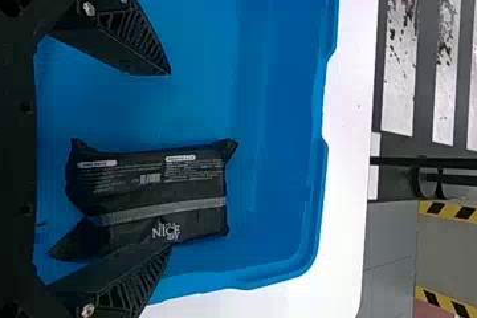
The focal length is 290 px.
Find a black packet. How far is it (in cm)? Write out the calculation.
Location: (149, 195)
Opposite edges: (69, 200), (225, 200)
Apparent size = 225 - 69 = 156 px
Actual size ~ 11.0 cm
Distance from the camera = focal length * actual size / apparent size = 290 * 11.0 / 156 = 20.4 cm
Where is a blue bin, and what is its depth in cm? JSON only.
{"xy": [251, 48], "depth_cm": 29.0}
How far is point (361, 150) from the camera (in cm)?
41.7
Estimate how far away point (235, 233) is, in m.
0.270
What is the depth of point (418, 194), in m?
2.104
